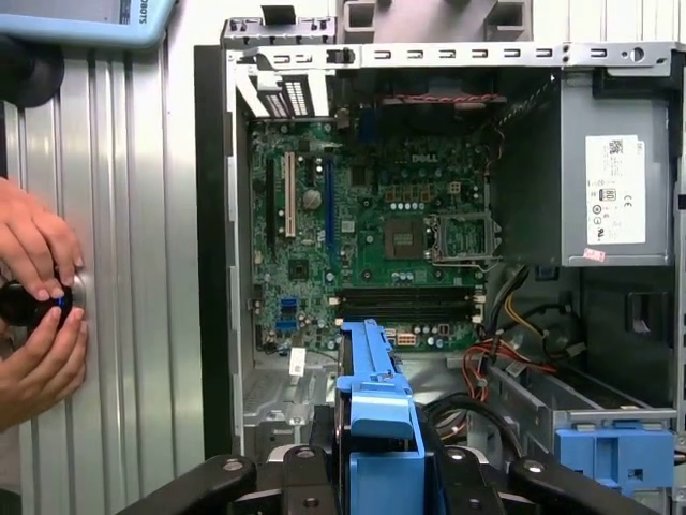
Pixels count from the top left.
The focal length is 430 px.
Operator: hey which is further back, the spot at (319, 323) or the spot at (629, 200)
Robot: The spot at (319, 323).
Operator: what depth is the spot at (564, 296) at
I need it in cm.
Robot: About 45.6 cm.
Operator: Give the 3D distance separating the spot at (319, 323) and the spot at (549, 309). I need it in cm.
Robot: About 24.8 cm.
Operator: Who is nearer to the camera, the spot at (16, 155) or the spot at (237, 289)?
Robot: The spot at (237, 289).
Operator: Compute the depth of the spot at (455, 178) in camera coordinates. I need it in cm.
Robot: About 44.2 cm.
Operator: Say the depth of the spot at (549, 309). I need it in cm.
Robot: About 45.6 cm.
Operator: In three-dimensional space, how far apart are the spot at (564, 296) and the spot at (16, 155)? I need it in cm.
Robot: About 61.5 cm.
